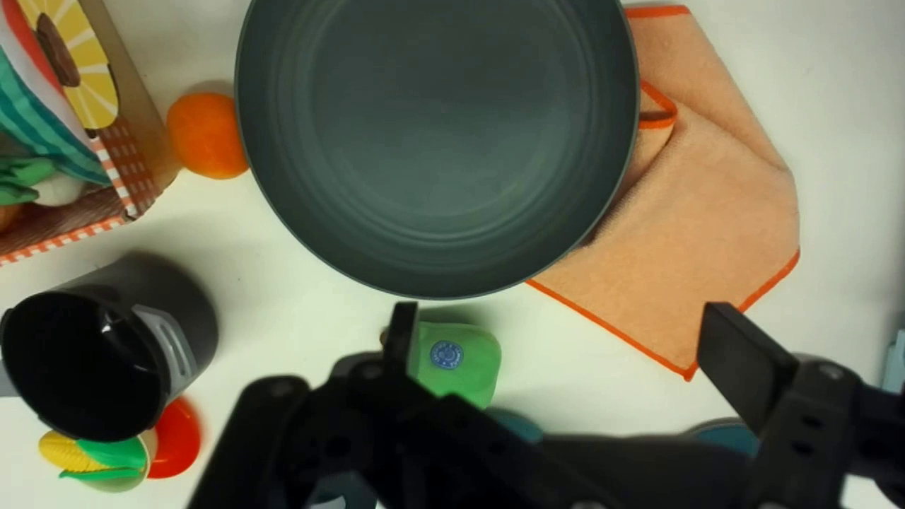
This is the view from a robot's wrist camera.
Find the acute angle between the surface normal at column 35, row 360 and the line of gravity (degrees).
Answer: Approx. 81 degrees.
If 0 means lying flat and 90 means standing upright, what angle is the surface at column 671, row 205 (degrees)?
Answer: Approx. 31 degrees.
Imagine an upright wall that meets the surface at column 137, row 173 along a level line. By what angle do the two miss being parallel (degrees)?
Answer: Approx. 11 degrees.
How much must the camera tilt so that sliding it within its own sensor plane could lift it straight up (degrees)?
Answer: Approx. 70 degrees.
